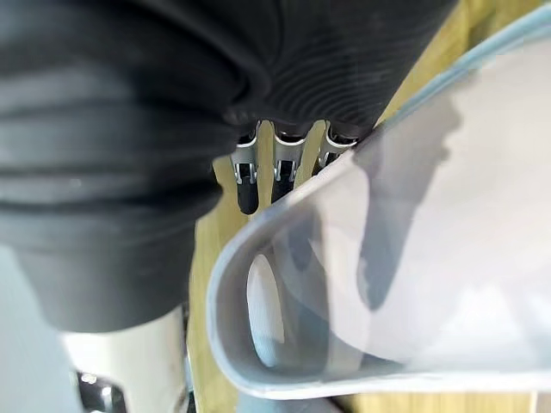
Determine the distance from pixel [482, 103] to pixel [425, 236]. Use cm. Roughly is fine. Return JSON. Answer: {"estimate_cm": 5}
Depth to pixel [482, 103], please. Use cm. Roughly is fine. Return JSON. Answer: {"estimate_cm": 8}
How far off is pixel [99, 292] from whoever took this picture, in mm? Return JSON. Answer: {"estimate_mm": 48}
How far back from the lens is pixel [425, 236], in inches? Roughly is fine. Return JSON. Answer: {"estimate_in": 4}
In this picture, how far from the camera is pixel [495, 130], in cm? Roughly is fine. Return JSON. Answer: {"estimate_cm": 9}
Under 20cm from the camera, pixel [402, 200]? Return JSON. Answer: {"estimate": true}
